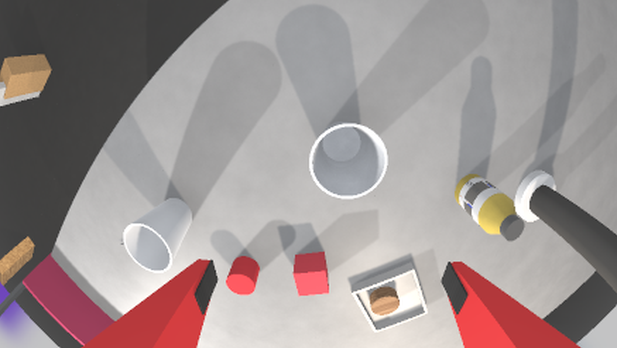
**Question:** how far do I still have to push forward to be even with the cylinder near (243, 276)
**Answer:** Still 0.201 m.

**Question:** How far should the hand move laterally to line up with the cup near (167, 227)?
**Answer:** Best guess: 0.195 m left.

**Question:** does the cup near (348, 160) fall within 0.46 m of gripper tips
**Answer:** yes

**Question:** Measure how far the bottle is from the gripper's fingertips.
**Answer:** 0.271 m, roughly.

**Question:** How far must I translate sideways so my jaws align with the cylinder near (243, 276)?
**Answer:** Best guess: 0.117 m left.

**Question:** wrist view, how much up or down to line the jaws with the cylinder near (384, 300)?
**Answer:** Moving 0.271 m down aligns it.

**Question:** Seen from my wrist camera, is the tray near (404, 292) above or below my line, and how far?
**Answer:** Shift 0.282 m down to line up.

